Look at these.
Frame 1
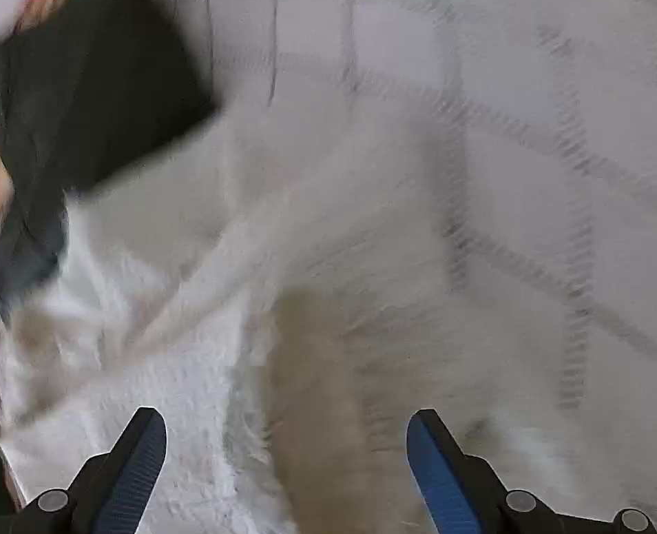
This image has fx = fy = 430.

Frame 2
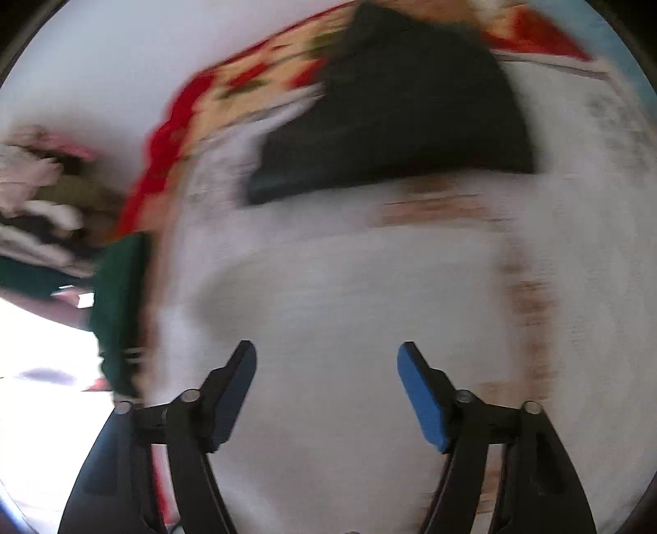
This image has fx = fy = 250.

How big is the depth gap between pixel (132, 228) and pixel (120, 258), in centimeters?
~9.6 centimetres
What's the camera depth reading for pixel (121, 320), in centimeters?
~38.8 centimetres
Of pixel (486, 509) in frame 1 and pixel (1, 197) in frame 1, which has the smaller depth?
pixel (486, 509) in frame 1
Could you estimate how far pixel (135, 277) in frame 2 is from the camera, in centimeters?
~41.3 centimetres
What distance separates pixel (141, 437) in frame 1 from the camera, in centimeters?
~9.3 centimetres
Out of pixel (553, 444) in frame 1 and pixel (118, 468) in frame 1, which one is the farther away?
pixel (553, 444) in frame 1
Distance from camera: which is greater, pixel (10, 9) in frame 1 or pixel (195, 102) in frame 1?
pixel (10, 9) in frame 1
